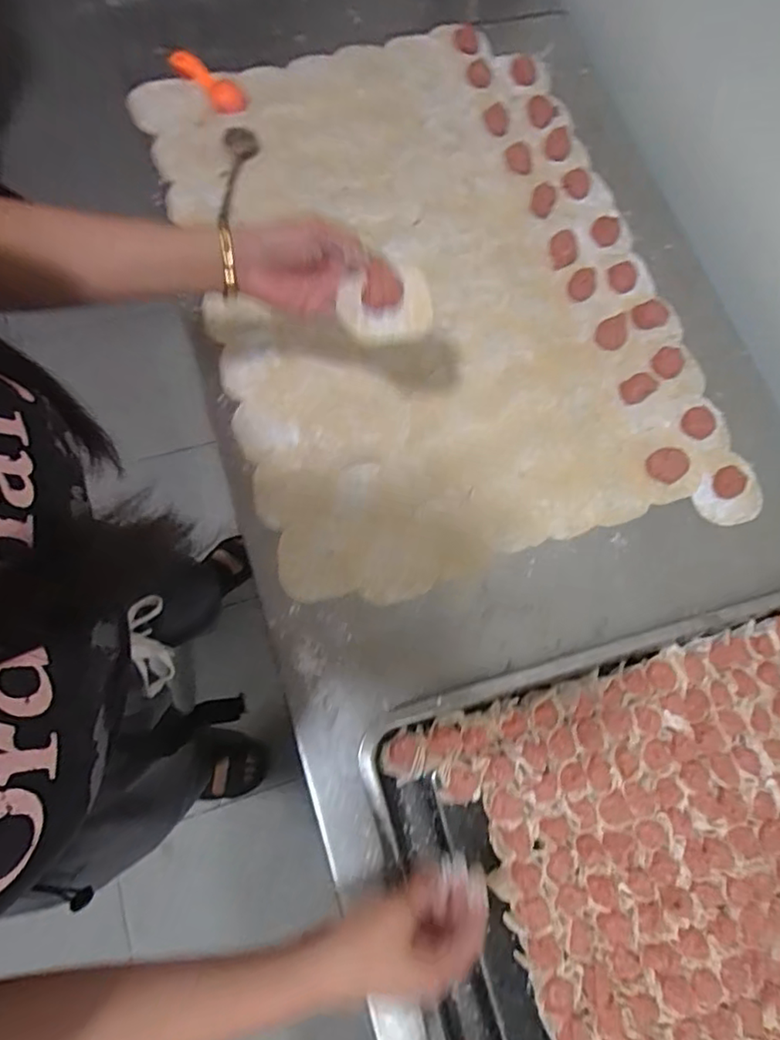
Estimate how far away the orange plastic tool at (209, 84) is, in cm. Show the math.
Edge pixels: (177, 50), (242, 112)
Physical span across the view ≈ 10.6 cm
Span in the image = √((242 − 177)² + (112 − 50)²) = 90 px
Focal length ≈ 600 px
Depth = focal length × physical span / span in the image = 600 × 10.6 / 90 = 70.7 cm
